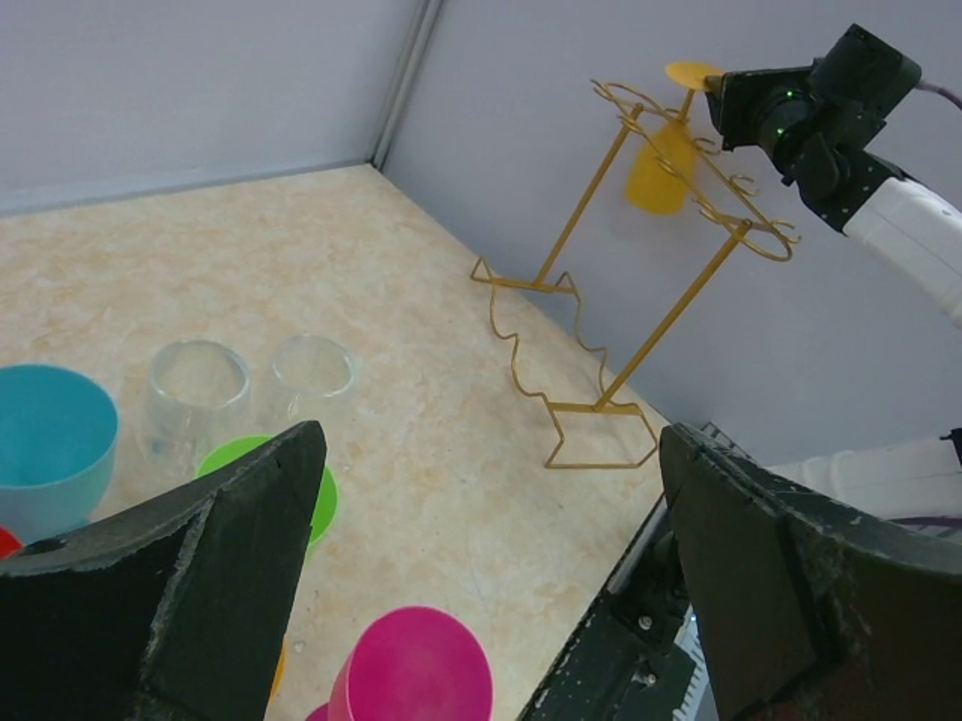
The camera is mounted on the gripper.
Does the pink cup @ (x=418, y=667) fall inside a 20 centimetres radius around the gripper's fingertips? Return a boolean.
False
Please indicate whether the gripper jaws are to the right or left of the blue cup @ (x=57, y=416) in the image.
Right.
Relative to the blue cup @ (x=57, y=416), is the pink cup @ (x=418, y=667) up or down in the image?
Down.
